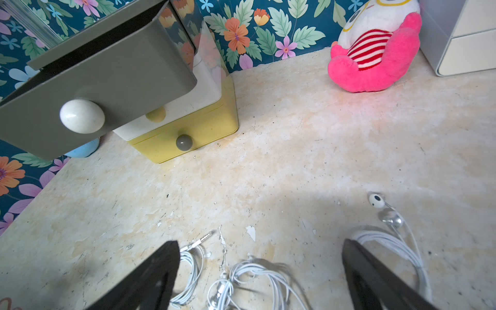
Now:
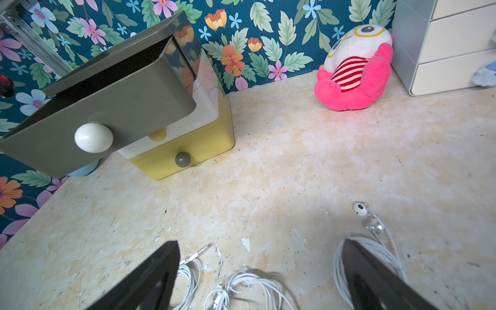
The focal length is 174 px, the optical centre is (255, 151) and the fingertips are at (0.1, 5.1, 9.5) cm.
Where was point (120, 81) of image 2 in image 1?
[108, 49]
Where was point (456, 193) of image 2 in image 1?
[487, 186]
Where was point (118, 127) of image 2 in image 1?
[110, 105]
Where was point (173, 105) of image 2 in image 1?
[170, 80]
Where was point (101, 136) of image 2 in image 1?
[90, 114]
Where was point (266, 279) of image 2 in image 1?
[273, 271]
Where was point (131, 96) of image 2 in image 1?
[122, 69]
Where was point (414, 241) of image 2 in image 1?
[436, 237]
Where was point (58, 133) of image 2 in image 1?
[42, 109]
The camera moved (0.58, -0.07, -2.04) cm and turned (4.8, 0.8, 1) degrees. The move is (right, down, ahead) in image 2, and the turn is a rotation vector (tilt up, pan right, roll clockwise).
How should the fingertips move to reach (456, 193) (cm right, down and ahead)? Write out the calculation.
Match in image 1: (487, 186)
Lens distortion: small
Corrected for the turn = (487, 186) rotated by (-4.8, -0.8, -1) degrees = (485, 197)
Parallax in x = 485 - 456 = 29 px
Pixels from centre = 485 - 255 = 230 px
Depth = (focal length * move right - pixels from centre * move ahead) / parallax = (174 * 0.58 - 230 * (-2.04)) / 29 = (100.92 - (-469.2)) / 29 = 570.12 / 29 = 19.7 cm
Right of the camera: about 22.8 cm
Down from the camera: about 4.6 cm
Offset = (right, down, depth) - fingertips = (22.8, 4.6, 19.7) - (0.1, 5.1, 9.5) = (22.7, -0.5, 10.2) cm
Between the fingers? no
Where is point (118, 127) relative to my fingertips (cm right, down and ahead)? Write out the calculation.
Match in image 1: (110, 105)
Lens distortion: small
Corrected for the turn = (110, 105) rotated by (-4.8, -0.8, -1) degrees = (108, 122)
Parallax in x = 108 - 118 = -10 px
Pixels from centre = 108 - 255 = -147 px
Depth = (focal length * move right - pixels from centre * move ahead) / parallax = (174 * 0.58 - (-147) * (-2.04)) / (-10) = (100.92 - 299.88) / (-10) = -198.96 / (-10) = 19.9 cm
Right of the camera: about -15.9 cm
Down from the camera: about -2.5 cm
Offset = (right, down, depth) - fingertips = (-15.9, -2.5, 19.9) - (0.1, 5.1, 9.5) = (-16.0, -7.6, 10.4) cm
Between the fingers? no
